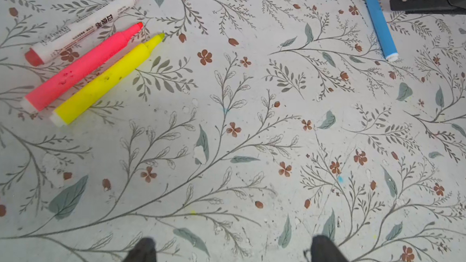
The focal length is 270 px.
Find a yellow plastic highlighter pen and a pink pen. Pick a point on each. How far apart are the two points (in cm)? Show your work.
Yellow plastic highlighter pen: pixel (90, 93), depth ≈ 23.4 cm
Pink pen: pixel (42, 96), depth ≈ 22.2 cm
Difference across the image ≈ 3.3 cm
Depth difference = 23.4 − 22.2 = 1.2 cm
Straight-line distance = √(difference across the image² + depth difference²) = √(3.3² + 1.2²) = 3.5 cm
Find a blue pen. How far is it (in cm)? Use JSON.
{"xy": [372, 2], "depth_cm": 39.3}
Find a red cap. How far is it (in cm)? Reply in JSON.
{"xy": [31, 56], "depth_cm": 23.1}
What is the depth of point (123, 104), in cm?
25.0
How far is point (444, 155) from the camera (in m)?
0.34
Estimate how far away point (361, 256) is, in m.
0.26
